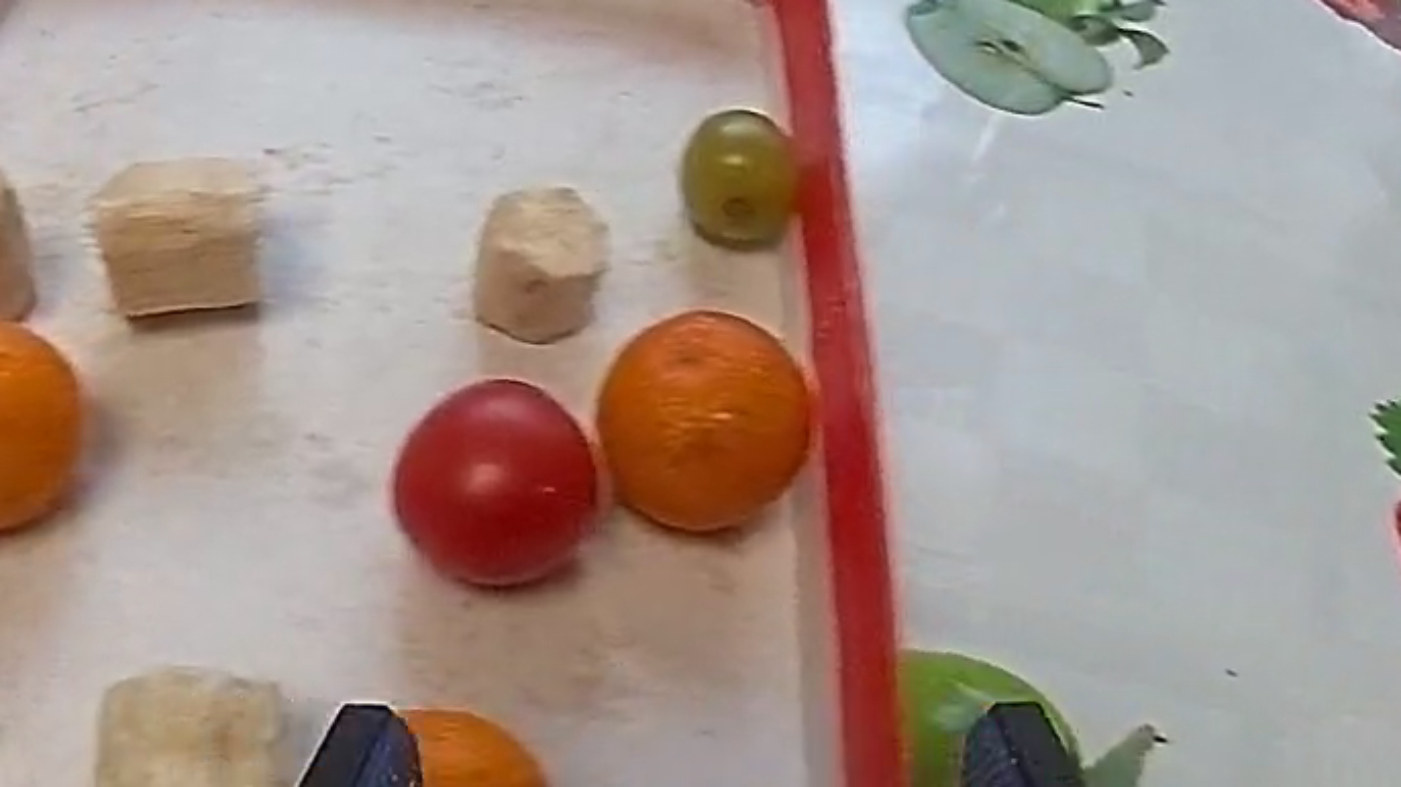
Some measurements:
Ignoring the half of the frame that the pale cut chunk near (190, 777) is in, which half remains to look at, left or right? Answer: Right.
To bring the camera into contact with one of the pale cut chunk near (190, 777) or the beige stubby chunk near (541, 243), which needs more travel? Answer: The beige stubby chunk.
Would it be accurate to say the beige stubby chunk near (541, 243) is farther from the camera than the pale cut chunk near (190, 777)? Answer: Yes.
